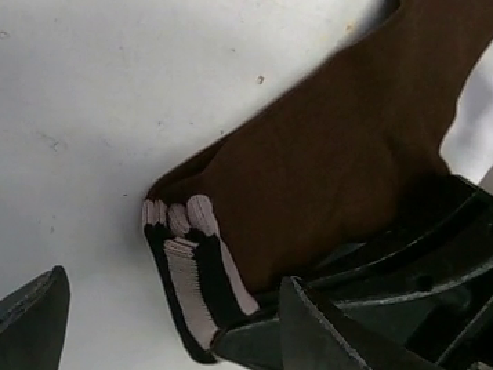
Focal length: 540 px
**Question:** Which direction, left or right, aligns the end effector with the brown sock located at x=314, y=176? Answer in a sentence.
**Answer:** To grasp the brown sock located at x=314, y=176, the jaws have to slide right.

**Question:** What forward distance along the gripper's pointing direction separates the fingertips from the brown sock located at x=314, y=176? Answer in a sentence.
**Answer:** Looking down the gripper's axis, the fingertips are behind the brown sock located at x=314, y=176 by 7.0 cm.

